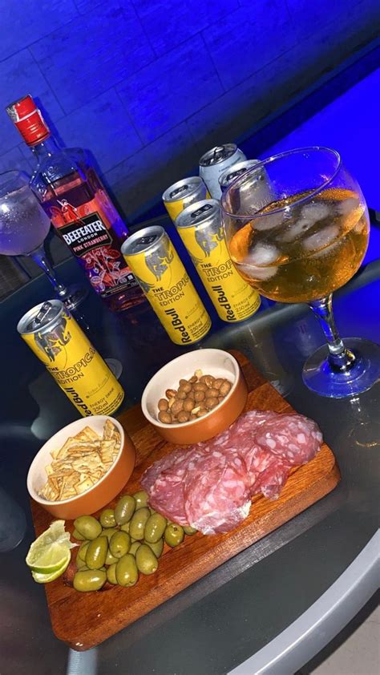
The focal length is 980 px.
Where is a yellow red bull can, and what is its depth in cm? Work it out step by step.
Location: (215, 260)
Endpoints: (191, 204), (242, 320)
Span in the image = √((242 − 191)² + (320 − 204)²) = 127 px
Real span ≈ 13.0 cm
Distance from the camera = focal length × real span / span in the image = 980 × 13.0 / 127 = 100.3 cm
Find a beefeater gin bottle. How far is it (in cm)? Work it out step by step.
Location: (78, 208)
Endpoints: (19, 99), (131, 306)
Span in the image = √((131 − 19)² + (306 − 99)²) = 235 px
Real span ≈ 27.9 cm
Distance from the camera = focal length × real span / span in the image = 980 × 27.9 / 235 = 116.3 cm
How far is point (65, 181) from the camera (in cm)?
116.1
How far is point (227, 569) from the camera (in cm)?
81.4
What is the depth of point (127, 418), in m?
1.001
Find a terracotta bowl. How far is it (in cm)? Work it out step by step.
Location: (97, 489)
Endpoints: (36, 501), (131, 440)
Span in the image = √((131 − 36)² + (501 − 440)²) = 113 px
Real span ≈ 10.4 cm
Distance from the camera = focal length × real span / span in the image = 980 × 10.4 / 113 = 90.2 cm
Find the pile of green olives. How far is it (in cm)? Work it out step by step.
Location: (123, 543)
Endpoints: (74, 575), (164, 519)
Span in the image = √((164 − 74)² + (575 − 519)²) = 106 px
Real span ≈ 9.2 cm
Distance from the camera = focal length × real span / span in the image = 980 × 9.2 / 106 = 85.1 cm
